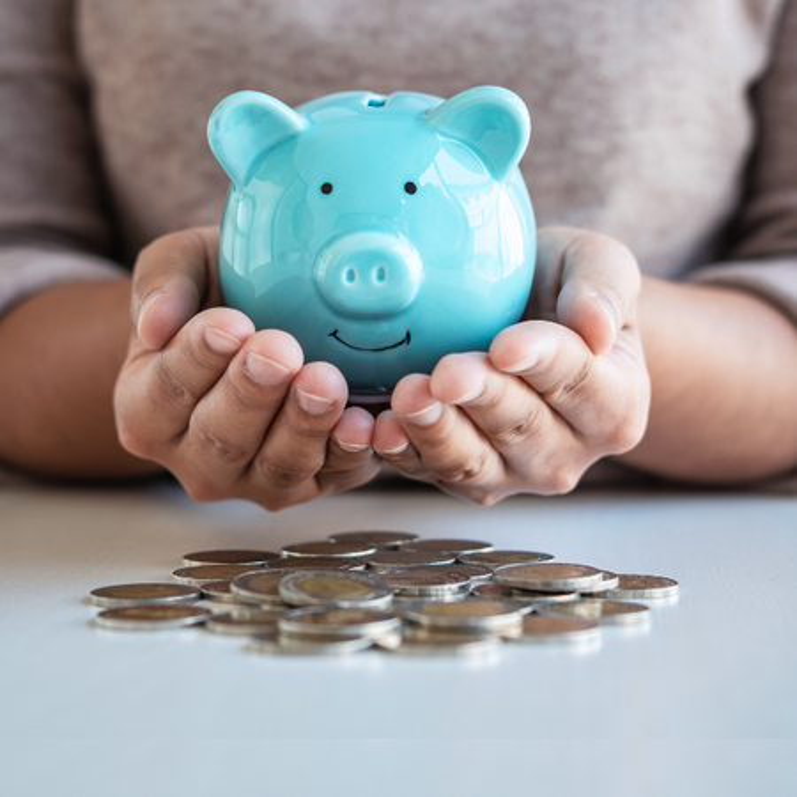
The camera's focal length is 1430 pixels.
**Question:** I'm about to grab the blue piggy bank at (378, 225). How wide is it? Report lengths in mm. Answer in JSON.
**Answer:** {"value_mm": 78}

**Question:** Estimate how far from the lens the pile of coin at (383, 595) is. Report lengths in mm. Answer in JSON.
**Answer:** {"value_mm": 323}

**Question:** Determine whether the pile of coin at (383, 595) or the gold coin at (339, 622) is larger by longest dimension. Answer in JSON.
**Answer:** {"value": "pile of coin"}

